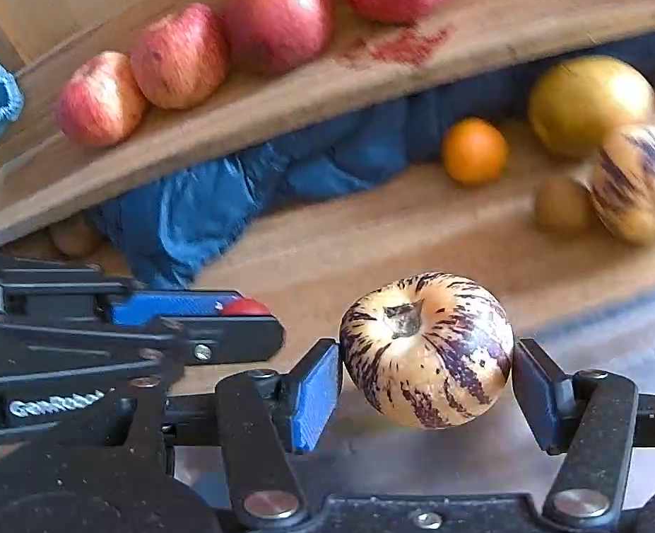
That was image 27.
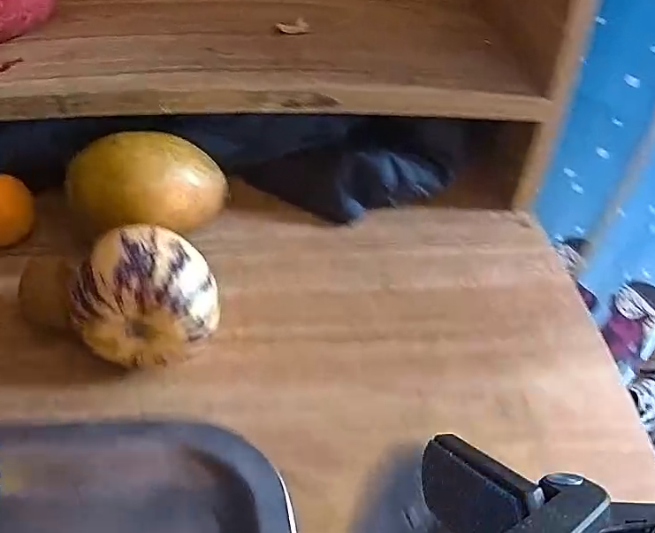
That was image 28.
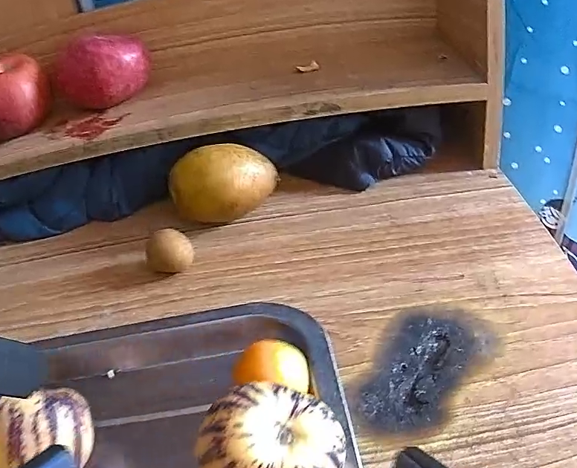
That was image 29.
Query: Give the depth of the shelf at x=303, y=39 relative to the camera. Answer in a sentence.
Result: The camera sees the shelf at x=303, y=39 at a depth of 43.6 cm.
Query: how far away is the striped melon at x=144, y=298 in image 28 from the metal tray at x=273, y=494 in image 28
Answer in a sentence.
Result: From the metal tray at x=273, y=494 in image 28 to the striped melon at x=144, y=298 in image 28 it is 7.7 cm.
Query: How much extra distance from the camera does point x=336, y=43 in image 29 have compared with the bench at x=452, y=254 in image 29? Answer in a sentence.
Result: The extra depth of point x=336, y=43 in image 29 over the bench at x=452, y=254 in image 29 is 11.8 cm.
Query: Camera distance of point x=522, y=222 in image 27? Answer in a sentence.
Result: The camera is separated from point x=522, y=222 in image 27 by 25.2 cm.
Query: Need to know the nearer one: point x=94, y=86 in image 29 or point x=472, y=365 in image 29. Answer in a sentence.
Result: Between point x=94, y=86 in image 29 and point x=472, y=365 in image 29, the lens is nearest to point x=472, y=365 in image 29.
